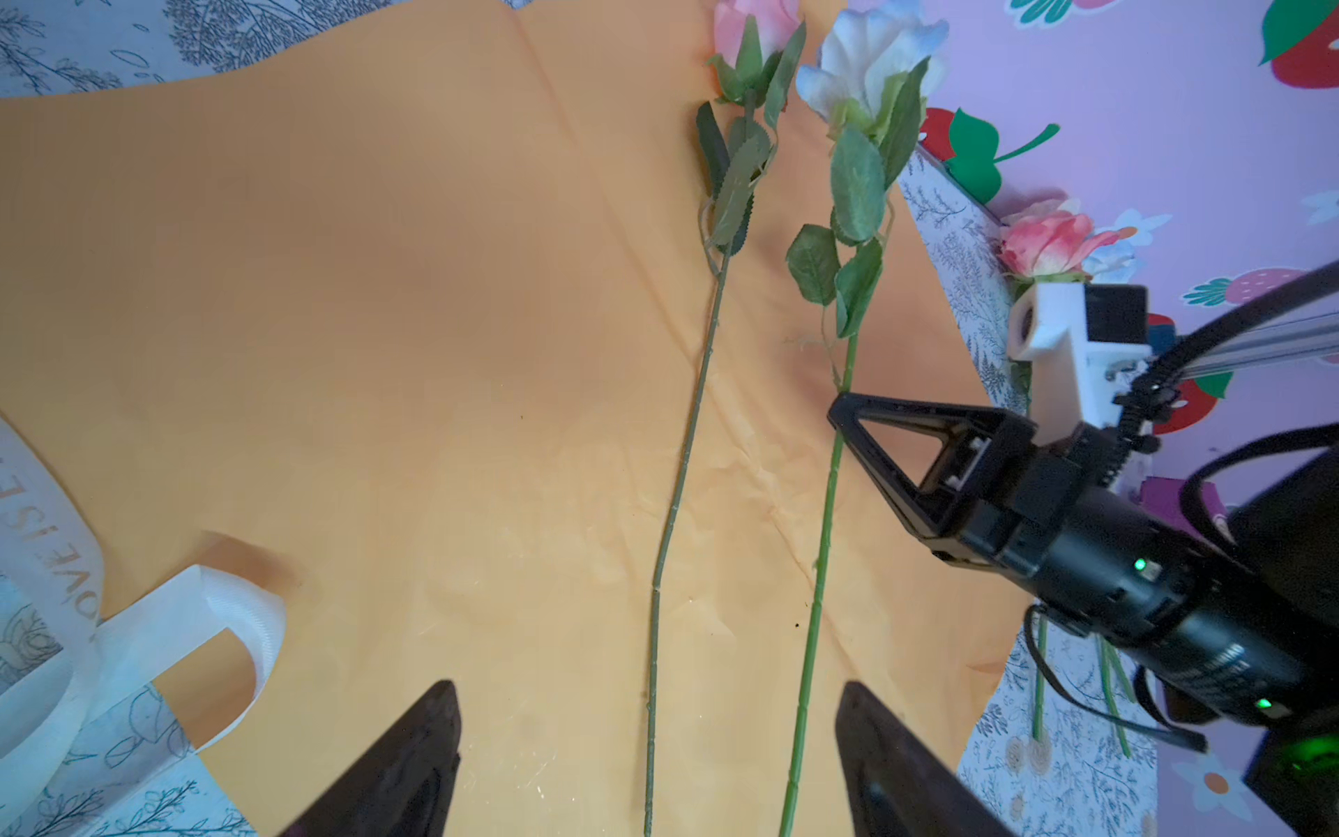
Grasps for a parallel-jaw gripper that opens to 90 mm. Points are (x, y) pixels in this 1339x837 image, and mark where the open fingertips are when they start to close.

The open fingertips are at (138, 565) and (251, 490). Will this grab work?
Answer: No

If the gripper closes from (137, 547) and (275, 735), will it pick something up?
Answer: No

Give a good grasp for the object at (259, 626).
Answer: [[200, 646], [310, 573]]

